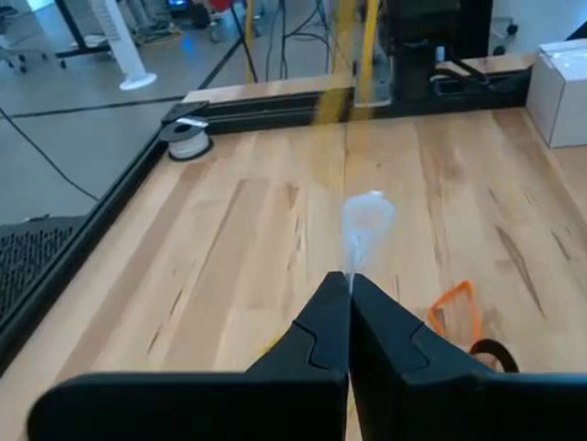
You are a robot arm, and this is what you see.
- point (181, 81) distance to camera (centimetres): 316.7
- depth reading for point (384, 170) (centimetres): 45.3
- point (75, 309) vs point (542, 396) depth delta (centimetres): 34.8
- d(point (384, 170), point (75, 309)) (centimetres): 34.9
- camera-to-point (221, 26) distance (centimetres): 373.6
